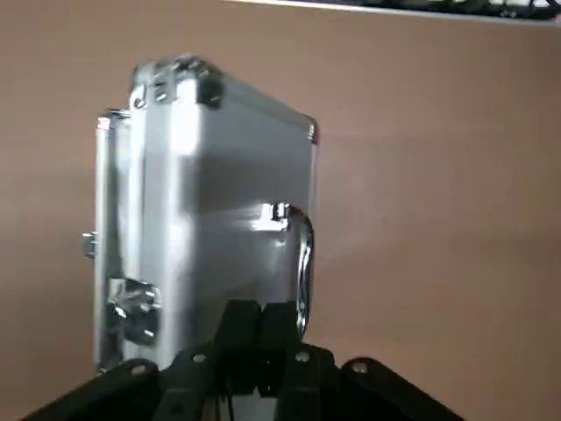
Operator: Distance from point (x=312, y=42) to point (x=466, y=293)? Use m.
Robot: About 0.392 m.
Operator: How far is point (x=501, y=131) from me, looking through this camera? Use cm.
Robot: 45.1 cm, roughly.
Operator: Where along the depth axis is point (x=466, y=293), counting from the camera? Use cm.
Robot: Roughly 46.5 cm.
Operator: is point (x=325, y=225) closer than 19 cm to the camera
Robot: Nope
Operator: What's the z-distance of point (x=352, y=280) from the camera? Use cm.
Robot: Approximately 44.9 cm.
